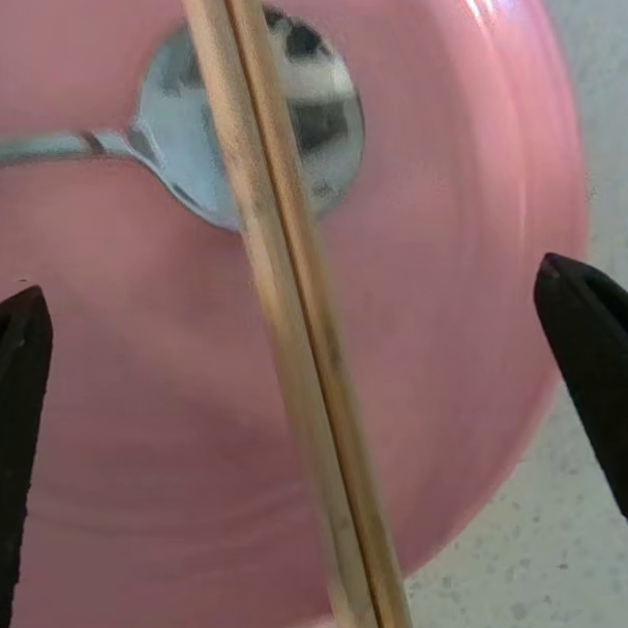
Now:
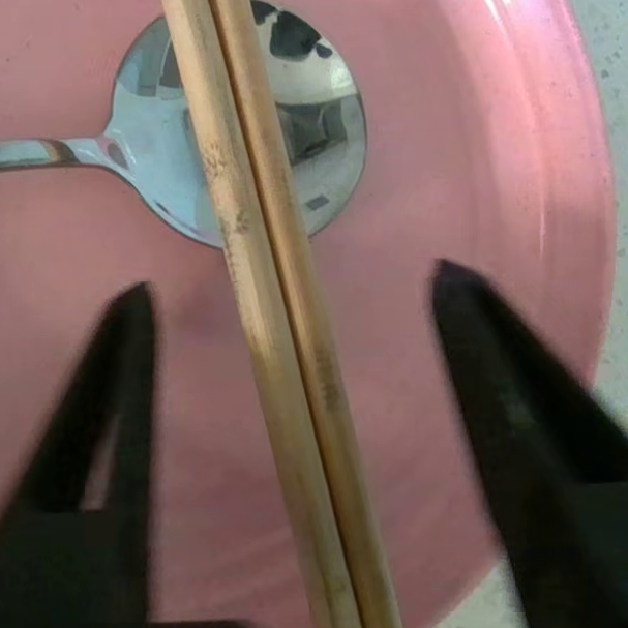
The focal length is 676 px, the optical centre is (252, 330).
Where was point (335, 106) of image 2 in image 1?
[338, 103]
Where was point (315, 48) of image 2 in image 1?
[318, 51]
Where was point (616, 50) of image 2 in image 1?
[591, 51]
